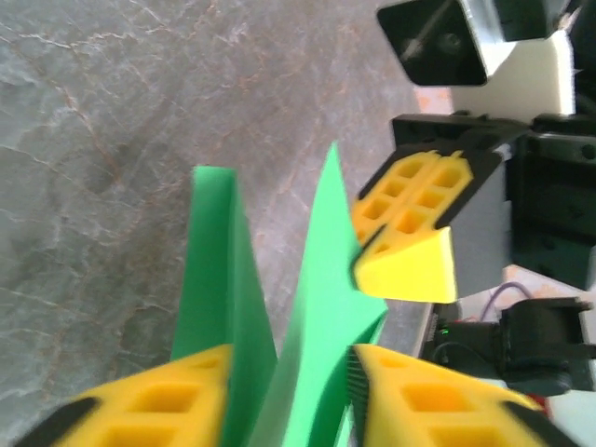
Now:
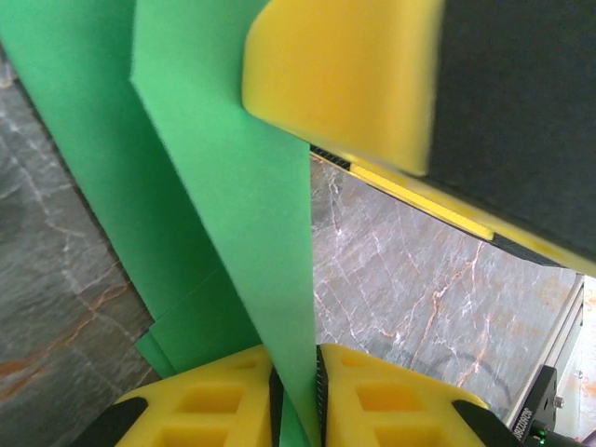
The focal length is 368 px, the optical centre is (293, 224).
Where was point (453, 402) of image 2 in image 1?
on the gripper
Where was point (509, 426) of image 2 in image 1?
[425, 331]
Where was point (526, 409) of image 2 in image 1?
[434, 314]
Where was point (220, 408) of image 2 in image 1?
on the gripper
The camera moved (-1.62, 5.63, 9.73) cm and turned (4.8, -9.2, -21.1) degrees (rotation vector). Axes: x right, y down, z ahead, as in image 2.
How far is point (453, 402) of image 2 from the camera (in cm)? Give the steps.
Same point in image 1: it moves with the camera, so can't triangulate
Depth ≈ 6.2 cm
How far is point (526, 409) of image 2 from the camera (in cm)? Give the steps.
Same point in image 1: (434, 314)
Lens distortion: small
Corrected for the turn = (434, 314) rotated by (-4.8, 9.2, 21.1) degrees = (457, 416)
Shift in x = 457 - 526 = -69 px
Pixels from centre = 457 - 293 = 164 px
Depth = (focal length × move right - pixels from centre × move ahead) / shift = (368 × (-1.62) - 164 × 9.73) / (-69) = (-596.16 - 1595.72) / (-69) = -2191.88 / (-69) = 31.8 cm
